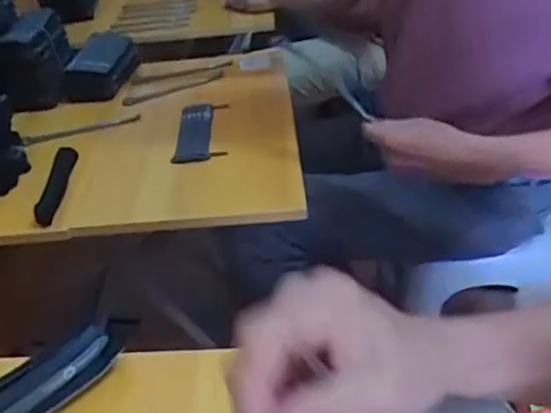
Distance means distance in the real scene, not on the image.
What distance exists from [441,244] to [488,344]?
0.643 meters

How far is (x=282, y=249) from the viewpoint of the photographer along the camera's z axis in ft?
2.918

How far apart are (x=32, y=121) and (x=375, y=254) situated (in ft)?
1.920

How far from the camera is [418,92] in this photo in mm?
949

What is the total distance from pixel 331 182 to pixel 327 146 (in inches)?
4.95

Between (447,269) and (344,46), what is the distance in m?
0.641

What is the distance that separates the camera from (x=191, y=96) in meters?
1.150

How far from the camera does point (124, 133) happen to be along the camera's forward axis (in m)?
1.004

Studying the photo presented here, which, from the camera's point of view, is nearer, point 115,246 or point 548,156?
point 548,156

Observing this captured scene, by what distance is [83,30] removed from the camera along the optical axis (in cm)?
148.2

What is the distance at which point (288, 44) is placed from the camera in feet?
4.462

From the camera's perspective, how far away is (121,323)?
1292 mm

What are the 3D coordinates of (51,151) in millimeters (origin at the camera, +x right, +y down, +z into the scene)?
(-333, -81, 886)

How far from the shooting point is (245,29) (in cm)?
140.6

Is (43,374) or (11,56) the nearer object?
(43,374)

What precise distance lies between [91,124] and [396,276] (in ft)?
1.825

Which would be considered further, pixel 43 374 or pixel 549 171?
pixel 549 171

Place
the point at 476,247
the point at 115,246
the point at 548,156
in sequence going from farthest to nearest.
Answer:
1. the point at 476,247
2. the point at 115,246
3. the point at 548,156

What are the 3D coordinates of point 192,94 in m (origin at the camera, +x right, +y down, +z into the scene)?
(-0.158, -0.211, 1.152)

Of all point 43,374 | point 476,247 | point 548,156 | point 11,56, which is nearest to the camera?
point 43,374

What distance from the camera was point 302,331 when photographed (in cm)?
22.7

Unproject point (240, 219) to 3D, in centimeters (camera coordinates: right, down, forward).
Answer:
(-4.3, 1.6, 73.2)

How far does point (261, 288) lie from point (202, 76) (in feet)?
1.408
